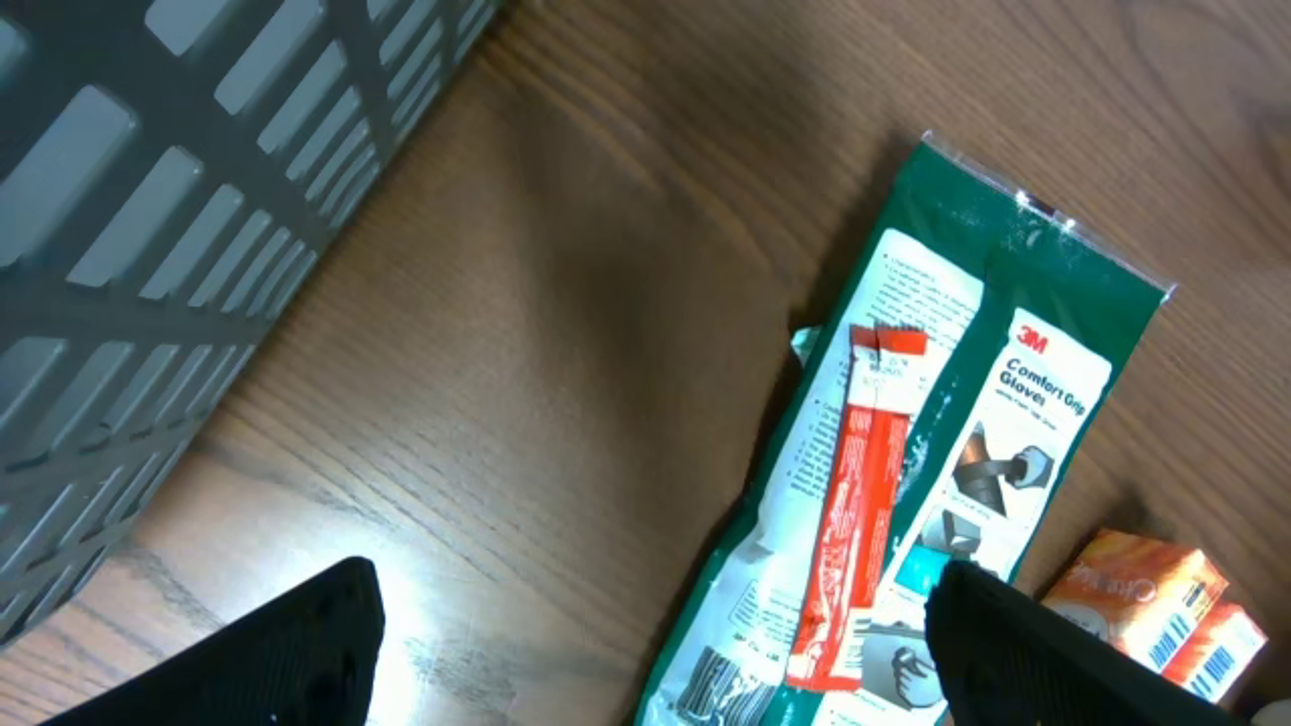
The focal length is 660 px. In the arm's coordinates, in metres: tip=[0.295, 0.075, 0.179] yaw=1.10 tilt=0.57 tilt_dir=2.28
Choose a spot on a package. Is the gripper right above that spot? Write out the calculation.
Package: at (983, 273)
Going straight down, the gripper lands at: (541, 472)
Offset right in the image ≈ 0.179 m
Offset up in the image ≈ 0.085 m
Image right, in the arm's axes = (cos(yaw), sin(yaw)) = (cos(1.10), sin(1.10)) = (0.454, 0.891)
Image up, in the arm's axes = (-sin(yaw), cos(yaw)) = (-0.891, 0.454)
Move = offset right * image right + offset up * image up = 0.179 * (0.454, 0.891) + 0.085 * (-0.891, 0.454) = (0.006, 0.198) m
Target = tip + move = (0.295, 0.075) + (0.006, 0.198) = (0.301, 0.273) m
Length of the move = sqrt(0.006^2 + 0.198^2) = 0.198 m
Lined up (within 0.02 m)? 0.198 >= 0.02, so no
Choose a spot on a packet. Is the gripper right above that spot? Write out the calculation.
Packet: at (1213, 658)
Going straight down, the gripper lands at: (541, 472)
Offset right in the image ≈ 0.289 m
Offset up in the image ≈ -0.080 m
Image right, in the arm's axes = (cos(yaw), sin(yaw)) = (cos(1.10), sin(1.10)) = (0.454, 0.891)
Image up, in the arm's axes = (-sin(yaw), cos(yaw)) = (-0.891, 0.454)
Move = offset right * image right + offset up * image up = 0.289 * (0.454, 0.891) + (-0.080) * (-0.891, 0.454) = (0.202, 0.221) m
Target = tip + move = (0.295, 0.075) + (0.202, 0.221) = (0.497, 0.296) m
Length of the move = sqrt(0.202^2 + 0.221^2) = 0.299 m
Lined up (within 0.02 m)? 0.299 >= 0.02, so no
